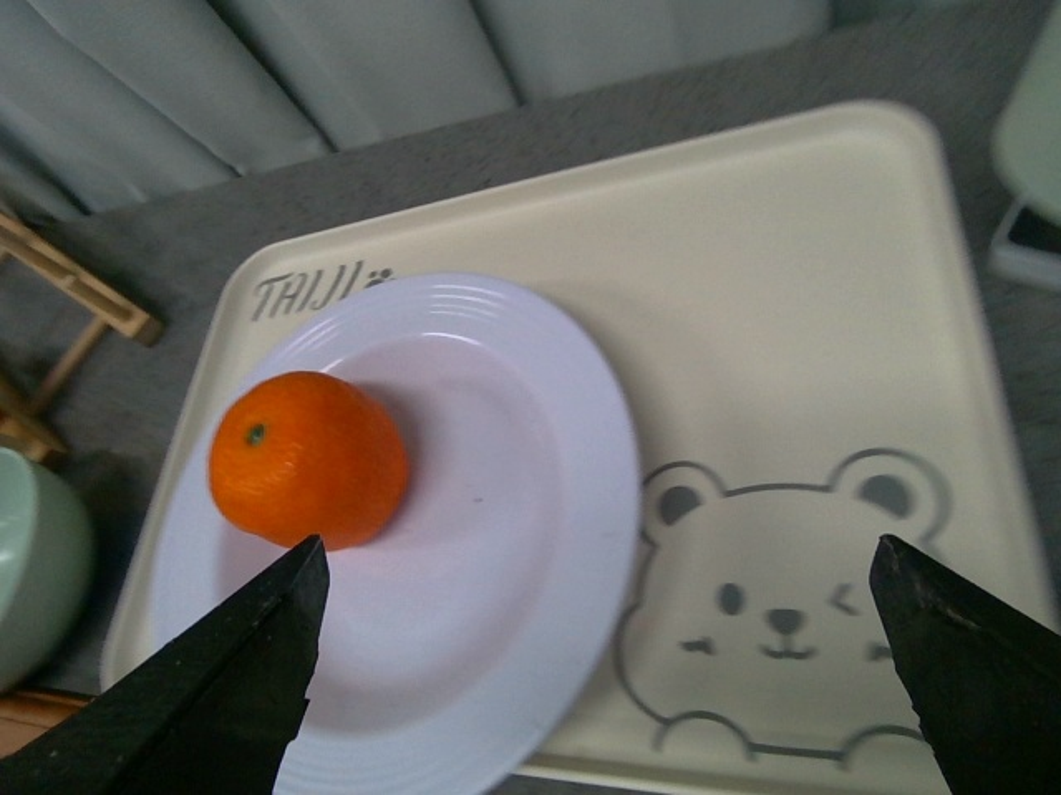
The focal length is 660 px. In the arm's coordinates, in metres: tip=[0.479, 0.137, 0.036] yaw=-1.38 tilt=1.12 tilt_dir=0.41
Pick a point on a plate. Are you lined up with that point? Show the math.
Plate: at (469, 621)
Going straight down, the gripper lands at: (731, 689)
Offset right in the picture ≈ -0.095 m
Offset up in the picture ≈ 0.029 m
Picture right, in the arm's axes = (cos(yaw), sin(yaw)) = (cos(-1.38), sin(-1.38)) = (0.190, -0.982)
Picture up, in the arm's axes = (-sin(yaw), cos(yaw)) = (0.982, 0.190)
Move = offset right × picture right + offset up × picture up = -0.095 × (0.190, -0.982) + 0.029 × (0.982, 0.190) = (0.010, 0.099) m
Target = tip + move = (0.479, 0.137) + (0.010, 0.099) = (0.489, 0.236) m
Distance to move = √(0.010² + 0.099²) = 0.100 m
Lined up (within 0.02 m)? 0.100 ≥ 0.02, so no
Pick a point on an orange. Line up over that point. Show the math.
Orange: at (307, 454)
Going straight down, the gripper lands at: (731, 689)
Offset right in the picture ≈ -0.132 m
Offset up in the picture ≈ 0.077 m
Picture right, in the arm's axes = (cos(yaw), sin(yaw)) = (cos(-1.38), sin(-1.38)) = (0.190, -0.982)
Picture up, in the arm's axes = (-sin(yaw), cos(yaw)) = (0.982, 0.190)
Move = offset right × picture right + offset up × picture up = -0.132 × (0.190, -0.982) + 0.077 × (0.982, 0.190) = (0.051, 0.144) m
Target = tip + move = (0.479, 0.137) + (0.051, 0.144) = (0.530, 0.281) m
Distance to move = √(0.051² + 0.144²) = 0.153 m
Lined up already (within 0.02 m)? 0.153 ≥ 0.02, so no
